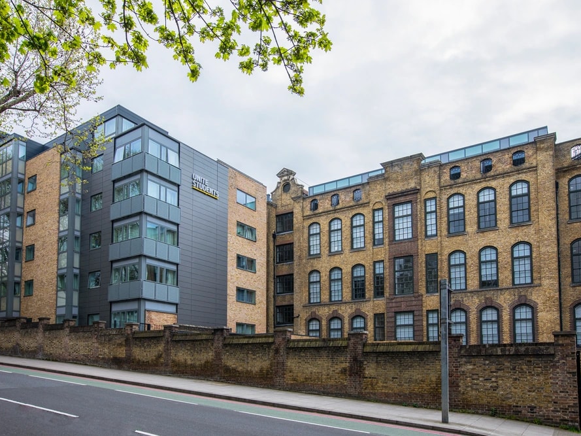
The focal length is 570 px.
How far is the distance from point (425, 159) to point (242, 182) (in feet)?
44.9

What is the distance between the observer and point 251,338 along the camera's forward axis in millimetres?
23265

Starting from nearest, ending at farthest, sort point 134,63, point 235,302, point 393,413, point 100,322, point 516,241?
point 134,63 → point 393,413 → point 100,322 → point 516,241 → point 235,302

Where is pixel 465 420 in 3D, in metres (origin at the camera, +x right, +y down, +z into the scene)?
(5.00, 5.79, 16.19)

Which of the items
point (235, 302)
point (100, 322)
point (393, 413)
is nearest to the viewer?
point (393, 413)

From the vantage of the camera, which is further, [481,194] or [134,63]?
[481,194]

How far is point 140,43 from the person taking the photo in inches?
367

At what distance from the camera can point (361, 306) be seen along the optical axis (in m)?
40.2

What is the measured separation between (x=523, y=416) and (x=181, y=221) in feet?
80.9

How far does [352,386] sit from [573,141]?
22388 mm

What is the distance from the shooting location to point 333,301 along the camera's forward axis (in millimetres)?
42002

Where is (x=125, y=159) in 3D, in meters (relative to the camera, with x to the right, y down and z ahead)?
(-10.19, -3.58, 34.90)

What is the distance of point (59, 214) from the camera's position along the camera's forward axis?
37.8 m

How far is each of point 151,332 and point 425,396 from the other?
13671 mm

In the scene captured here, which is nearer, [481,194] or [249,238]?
[481,194]

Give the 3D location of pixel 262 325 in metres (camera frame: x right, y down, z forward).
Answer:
(-2.12, 8.13, 42.72)

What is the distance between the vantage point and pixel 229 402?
18.8 metres

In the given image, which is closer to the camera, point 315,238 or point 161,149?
point 161,149

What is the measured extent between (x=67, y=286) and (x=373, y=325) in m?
20.4

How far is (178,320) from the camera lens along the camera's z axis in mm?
34996

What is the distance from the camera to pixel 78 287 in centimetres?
3659

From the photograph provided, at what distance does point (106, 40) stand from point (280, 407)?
42.0 ft

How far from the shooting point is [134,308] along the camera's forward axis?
32869 mm
